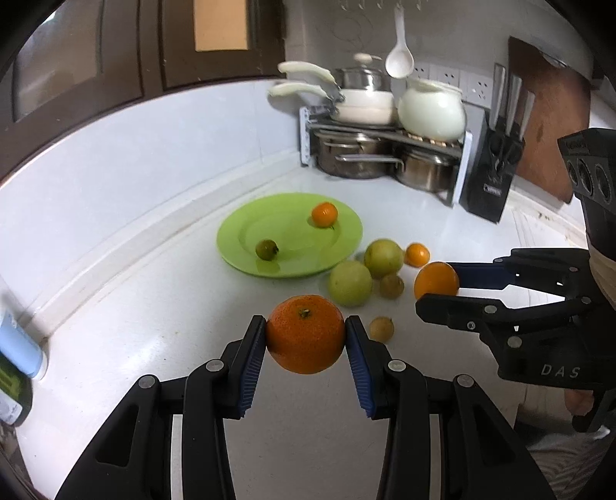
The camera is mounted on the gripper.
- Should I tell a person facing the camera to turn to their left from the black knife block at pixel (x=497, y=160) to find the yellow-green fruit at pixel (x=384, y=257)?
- No.
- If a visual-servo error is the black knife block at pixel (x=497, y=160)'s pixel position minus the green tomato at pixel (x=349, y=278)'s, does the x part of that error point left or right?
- Right.
